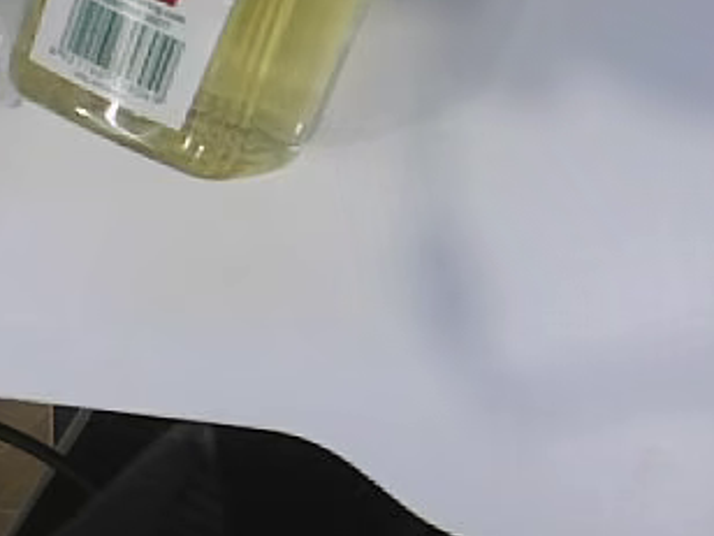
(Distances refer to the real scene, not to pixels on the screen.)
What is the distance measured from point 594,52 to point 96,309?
156mm

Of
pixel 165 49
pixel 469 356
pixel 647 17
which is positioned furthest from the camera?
pixel 469 356

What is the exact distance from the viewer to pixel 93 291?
0.33 m

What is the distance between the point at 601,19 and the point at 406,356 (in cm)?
10.2

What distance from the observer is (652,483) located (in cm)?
29.2

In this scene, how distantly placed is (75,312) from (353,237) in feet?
0.28

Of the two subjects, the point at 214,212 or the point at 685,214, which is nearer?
the point at 685,214

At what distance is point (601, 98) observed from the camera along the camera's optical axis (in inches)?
10.94

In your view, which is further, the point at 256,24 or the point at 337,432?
the point at 337,432

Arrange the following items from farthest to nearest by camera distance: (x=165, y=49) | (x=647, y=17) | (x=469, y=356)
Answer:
(x=469, y=356) > (x=647, y=17) > (x=165, y=49)

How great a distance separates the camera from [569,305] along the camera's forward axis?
11.43 inches

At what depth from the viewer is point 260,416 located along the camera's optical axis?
1.054 feet

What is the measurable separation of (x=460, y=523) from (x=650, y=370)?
0.221 ft

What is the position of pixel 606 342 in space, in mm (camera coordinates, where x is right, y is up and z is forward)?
(64, -19, 289)

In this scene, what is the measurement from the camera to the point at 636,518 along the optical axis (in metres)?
0.30

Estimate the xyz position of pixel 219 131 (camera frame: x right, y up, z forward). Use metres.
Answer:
(-0.029, 0.029, 0.248)

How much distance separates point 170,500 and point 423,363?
0.21m

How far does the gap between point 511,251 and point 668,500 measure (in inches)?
3.01

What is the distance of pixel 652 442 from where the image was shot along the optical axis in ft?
0.95

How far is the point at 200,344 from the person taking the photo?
32.2 cm

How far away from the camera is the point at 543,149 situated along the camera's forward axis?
0.28 meters

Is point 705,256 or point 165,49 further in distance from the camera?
point 705,256

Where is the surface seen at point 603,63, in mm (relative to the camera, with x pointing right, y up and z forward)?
(61, 51, 276)
